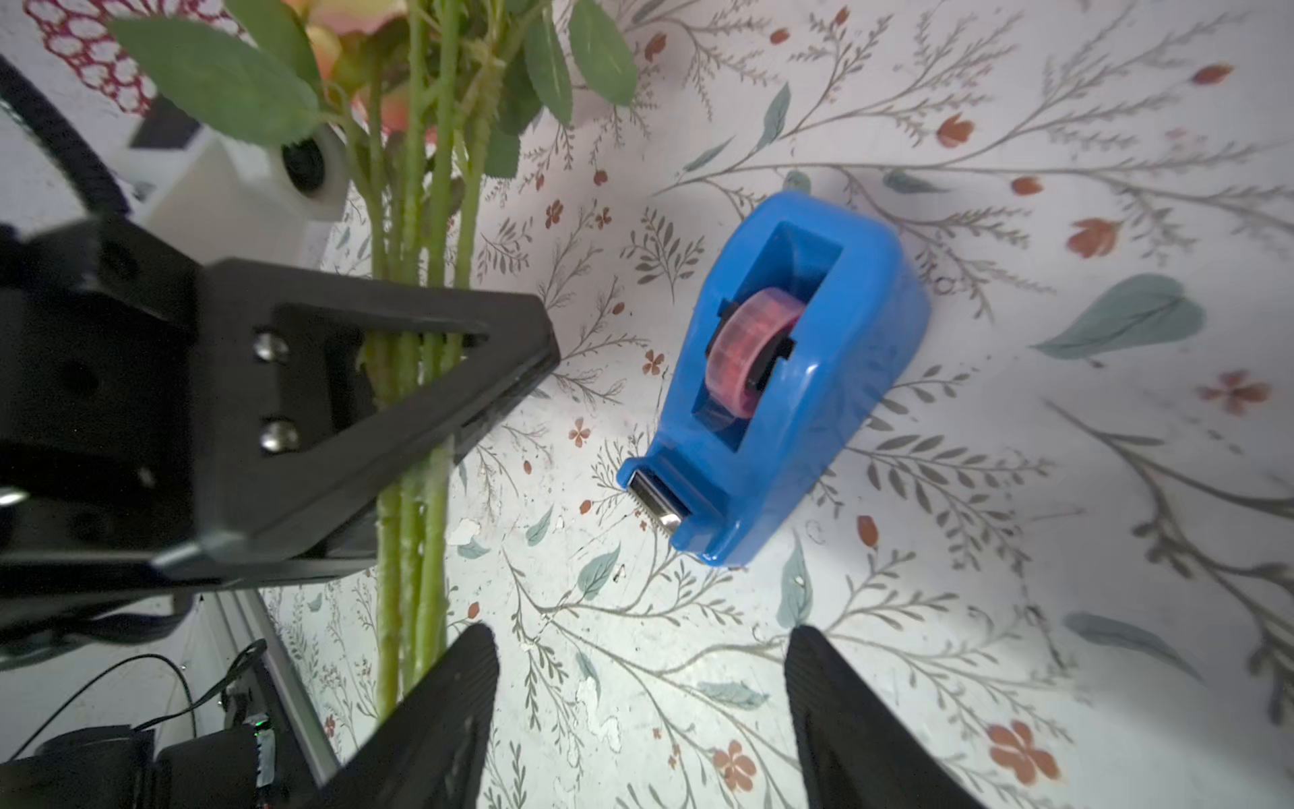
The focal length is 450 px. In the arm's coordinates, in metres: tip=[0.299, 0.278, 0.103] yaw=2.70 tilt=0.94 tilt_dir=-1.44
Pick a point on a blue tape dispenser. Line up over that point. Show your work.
Blue tape dispenser: at (811, 315)
Spot straight below the gripper: (791, 606)
Offset right in the picture: about 0.030 m
Offset up in the picture: about 0.079 m
Picture right, in the arm's axes = (cos(yaw), sin(yaw)) = (cos(2.70), sin(2.70)) = (-0.904, 0.427)
Picture up, in the arm's axes = (-sin(yaw), cos(yaw)) = (-0.427, -0.904)
Move = offset right * picture right + offset up * picture up = 0.030 * (-0.904, 0.427) + 0.079 * (-0.427, -0.904) = (-0.061, -0.059) m
Target = tip + move = (0.299, 0.278) + (-0.061, -0.059) = (0.238, 0.219) m
Length of the move = sqrt((-0.061)^2 + (-0.059)^2) = 0.085 m
Already lined up (within 0.02 m)? 0.085 >= 0.02, so no
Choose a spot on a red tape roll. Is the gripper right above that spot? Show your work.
Red tape roll: at (770, 313)
Spot straight below the gripper: (791, 606)
Offset right in the picture: about 0.021 m (measured parallel to the ground, though from here the point appears left of the landing spot)
Offset up in the picture: about 0.081 m
Picture right, in the arm's axes = (cos(yaw), sin(yaw)) = (cos(2.70), sin(2.70)) = (-0.904, 0.427)
Picture up, in the arm's axes = (-sin(yaw), cos(yaw)) = (-0.427, -0.904)
Move = offset right * picture right + offset up * picture up = 0.021 * (-0.904, 0.427) + 0.081 * (-0.427, -0.904) = (-0.054, -0.064) m
Target = tip + move = (0.299, 0.278) + (-0.054, -0.064) = (0.245, 0.214) m
Length of the move = sqrt((-0.054)^2 + (-0.064)^2) = 0.084 m
Lined up (within 0.02 m)? 0.084 >= 0.02, so no
